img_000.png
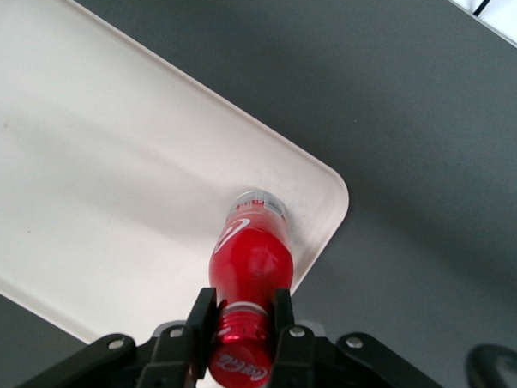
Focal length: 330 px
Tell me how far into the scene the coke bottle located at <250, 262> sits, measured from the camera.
16.6 centimetres
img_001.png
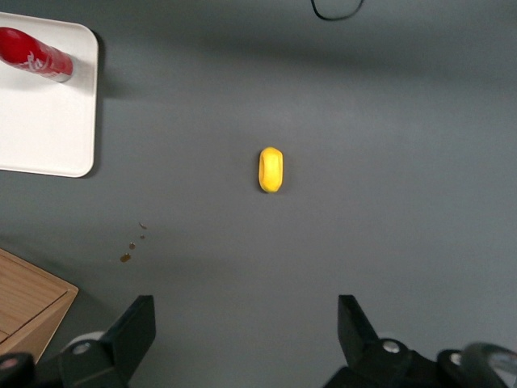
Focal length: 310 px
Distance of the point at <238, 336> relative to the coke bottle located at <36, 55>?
61.3 centimetres
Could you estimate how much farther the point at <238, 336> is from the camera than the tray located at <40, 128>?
9.2 centimetres
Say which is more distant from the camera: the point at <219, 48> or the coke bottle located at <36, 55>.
the point at <219, 48>
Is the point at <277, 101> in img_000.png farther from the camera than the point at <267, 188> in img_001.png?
no
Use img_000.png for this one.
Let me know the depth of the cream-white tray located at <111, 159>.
30.9 centimetres
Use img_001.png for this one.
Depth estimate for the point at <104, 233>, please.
60.2 centimetres
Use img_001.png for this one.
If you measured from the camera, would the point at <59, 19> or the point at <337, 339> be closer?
the point at <59, 19>
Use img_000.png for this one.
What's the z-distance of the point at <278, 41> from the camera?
29.8 centimetres
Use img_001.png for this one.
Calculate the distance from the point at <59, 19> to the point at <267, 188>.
47.0 centimetres
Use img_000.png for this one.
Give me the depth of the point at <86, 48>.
29.9 centimetres
